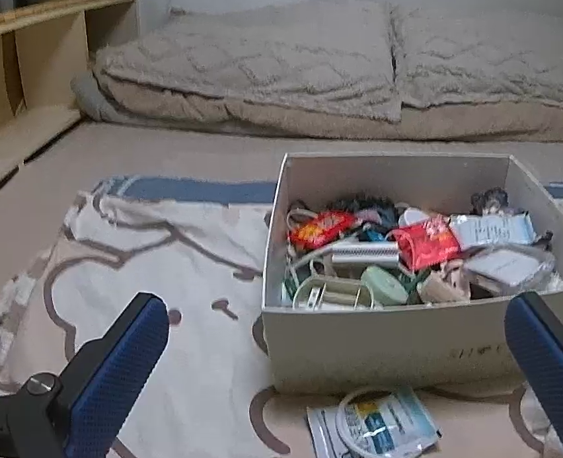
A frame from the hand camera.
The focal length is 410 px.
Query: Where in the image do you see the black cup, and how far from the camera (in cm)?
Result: I can't answer that: there isn't a black cup in the photo.
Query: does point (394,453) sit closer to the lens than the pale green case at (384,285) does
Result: yes
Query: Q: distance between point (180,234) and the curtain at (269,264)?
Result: This photo doesn't show any curtain.
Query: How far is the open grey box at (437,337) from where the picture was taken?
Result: 29.5cm
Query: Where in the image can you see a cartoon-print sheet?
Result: (179,258)
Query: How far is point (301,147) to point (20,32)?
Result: 84.4cm
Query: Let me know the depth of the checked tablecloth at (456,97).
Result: I'd need a view that shows the checked tablecloth, and this one doesn't.
